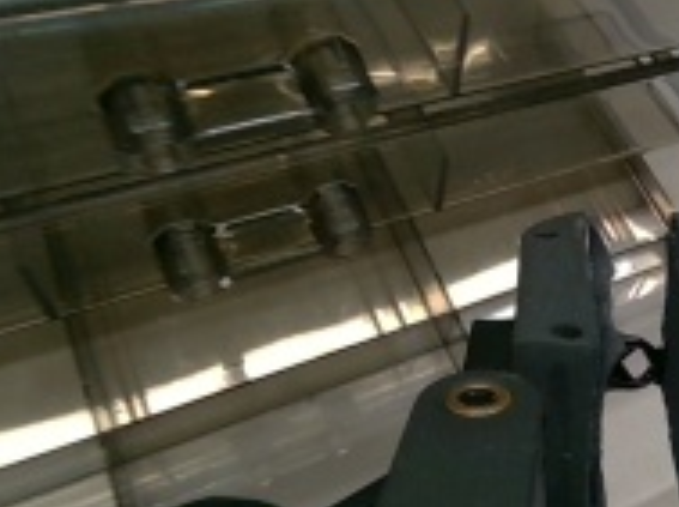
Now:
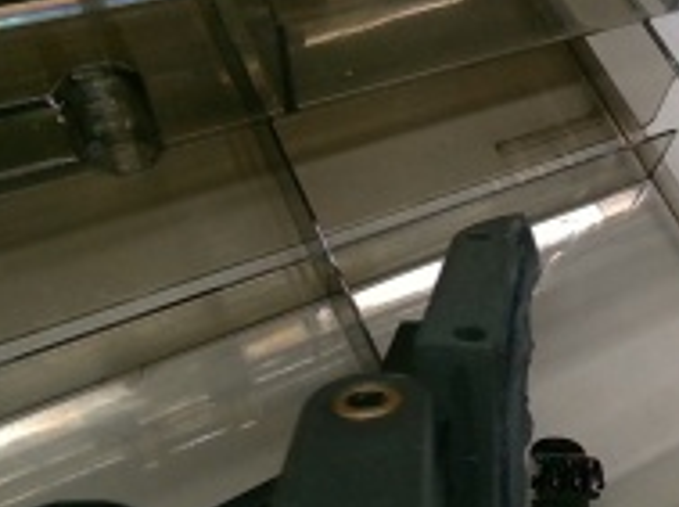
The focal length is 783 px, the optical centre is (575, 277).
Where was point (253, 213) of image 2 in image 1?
[383, 279]
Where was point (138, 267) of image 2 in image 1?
[300, 319]
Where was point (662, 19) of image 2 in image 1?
out of view
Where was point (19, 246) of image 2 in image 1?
[214, 301]
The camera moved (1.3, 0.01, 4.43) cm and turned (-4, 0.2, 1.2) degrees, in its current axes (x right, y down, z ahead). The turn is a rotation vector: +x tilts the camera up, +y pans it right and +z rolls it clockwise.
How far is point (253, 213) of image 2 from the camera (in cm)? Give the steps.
Same point in image 1: (383, 279)
Lens distortion: small
Without the rotation = (383, 279) rotated by (4, -0.2, -1.2) degrees = (379, 228)
Shift in x = 379 - 253 = 126 px
Pixels from centre = 379 - 575 = -196 px
Depth = (focal length · move right - pixels from centre · move ahead) / shift = (783 · 1.3 - (-196) · 4.43) / 126 = (1017.9 - (-868.28)) / 126 = 1886.18 / 126 = 15.0 cm
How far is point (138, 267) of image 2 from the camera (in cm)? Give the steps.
Same point in image 1: (300, 319)
Lens distortion: small
Without the rotation = (300, 319) rotated by (4, -0.2, -1.2) degrees = (298, 270)
Shift in x = 298 - 138 = 160 px
Pixels from centre = 298 - 575 = -277 px
Depth = (focal length · move right - pixels from centre · move ahead) / shift = (783 · 1.3 - (-277) · 4.43) / 160 = (1017.9 - (-1227.11)) / 160 = 2245.01 / 160 = 14.0 cm
